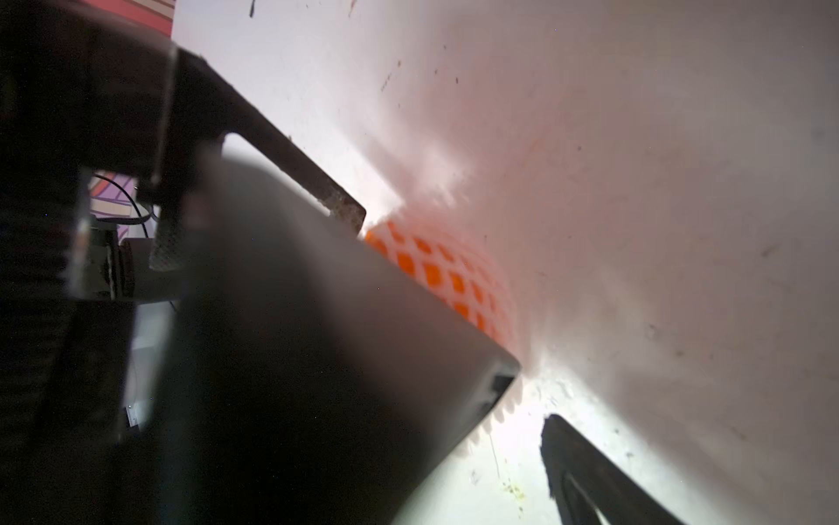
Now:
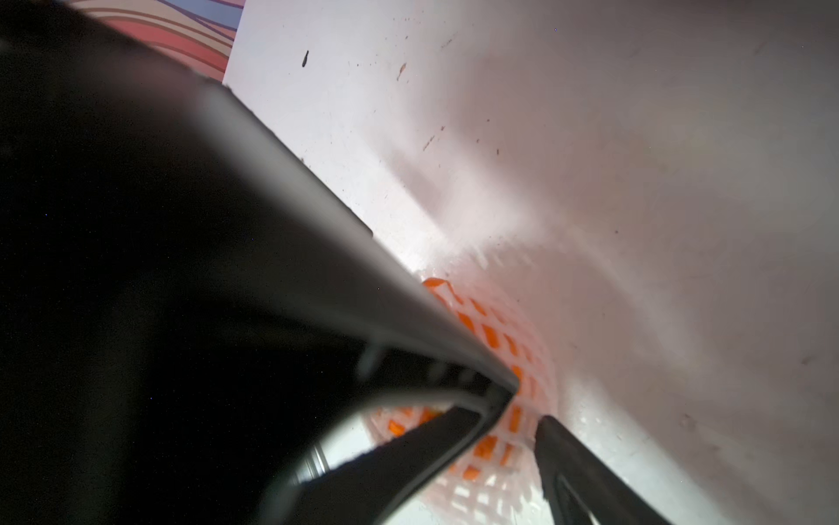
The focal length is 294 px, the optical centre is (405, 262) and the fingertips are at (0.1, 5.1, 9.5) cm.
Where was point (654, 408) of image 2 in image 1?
[620, 325]
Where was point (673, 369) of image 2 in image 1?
[637, 283]
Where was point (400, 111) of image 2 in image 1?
[355, 52]
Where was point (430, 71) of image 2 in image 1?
[383, 2]
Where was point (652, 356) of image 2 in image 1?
[617, 273]
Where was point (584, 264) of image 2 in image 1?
[548, 187]
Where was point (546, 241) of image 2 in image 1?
[509, 169]
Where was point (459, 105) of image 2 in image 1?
[416, 36]
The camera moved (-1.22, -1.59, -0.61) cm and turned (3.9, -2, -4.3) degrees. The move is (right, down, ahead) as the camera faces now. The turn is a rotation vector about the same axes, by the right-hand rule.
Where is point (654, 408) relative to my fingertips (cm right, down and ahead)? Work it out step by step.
Match in image 1: (620, 325)
Lens distortion: small, but non-square pixels can throw off triangulation
Depth: about 10.8 cm
Right of the camera: about 9.2 cm
Down from the camera: about 5.0 cm
From the fingertips = (right, down, depth) - fingertips = (9.2, 5.0, 10.8) - (0.1, 5.1, 9.5) = (9.1, -0.1, 1.3) cm
If I closed now, would that point be between the fingertips? no
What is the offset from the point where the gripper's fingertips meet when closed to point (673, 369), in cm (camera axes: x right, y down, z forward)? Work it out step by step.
Match in image 1: (637, 283)
Lens distortion: small, but non-square pixels can throw off triangulation
Depth: about 10.5 cm
Right of the camera: about 9.6 cm
Down from the camera: about 3.6 cm
From the fingertips = (right, down, depth) - fingertips = (9.6, 3.6, 10.5) - (0.1, 5.1, 9.5) = (9.5, -1.5, 1.0) cm
If I closed now, would that point be between the fingertips? no
